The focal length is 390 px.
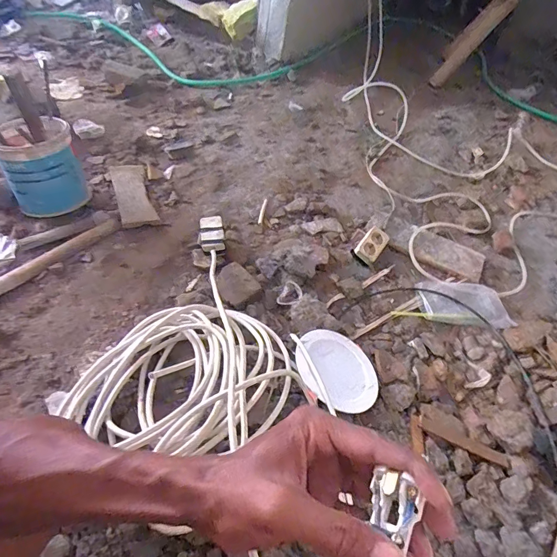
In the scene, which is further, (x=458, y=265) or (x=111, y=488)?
(x=458, y=265)

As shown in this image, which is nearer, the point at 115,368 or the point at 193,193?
the point at 115,368

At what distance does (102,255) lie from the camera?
934mm

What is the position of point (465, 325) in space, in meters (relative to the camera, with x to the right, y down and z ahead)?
(0.441, 0.111, 0.929)

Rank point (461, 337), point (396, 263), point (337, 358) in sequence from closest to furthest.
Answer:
point (337, 358) → point (461, 337) → point (396, 263)

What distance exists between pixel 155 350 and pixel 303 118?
3.630 feet

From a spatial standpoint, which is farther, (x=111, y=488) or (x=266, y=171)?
(x=266, y=171)

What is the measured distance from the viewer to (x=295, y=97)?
1545mm

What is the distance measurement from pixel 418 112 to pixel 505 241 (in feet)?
2.230

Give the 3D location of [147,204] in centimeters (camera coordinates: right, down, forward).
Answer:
(-35.3, -19.8, 105.9)

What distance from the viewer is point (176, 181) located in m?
1.152

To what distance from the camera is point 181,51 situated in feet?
5.835

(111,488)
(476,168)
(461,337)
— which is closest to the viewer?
(111,488)

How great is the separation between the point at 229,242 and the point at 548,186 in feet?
3.626

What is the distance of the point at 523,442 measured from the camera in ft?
2.402

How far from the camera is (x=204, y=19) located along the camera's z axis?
5.313 feet

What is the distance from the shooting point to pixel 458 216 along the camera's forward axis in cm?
121.1

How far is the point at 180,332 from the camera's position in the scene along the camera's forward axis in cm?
76.2

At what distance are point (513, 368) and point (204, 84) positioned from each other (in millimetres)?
1465

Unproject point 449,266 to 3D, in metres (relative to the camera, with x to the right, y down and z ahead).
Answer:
(0.451, -0.032, 1.037)

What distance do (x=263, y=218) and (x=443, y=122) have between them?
896 mm

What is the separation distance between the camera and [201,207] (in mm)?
1120

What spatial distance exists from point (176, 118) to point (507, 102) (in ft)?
4.609
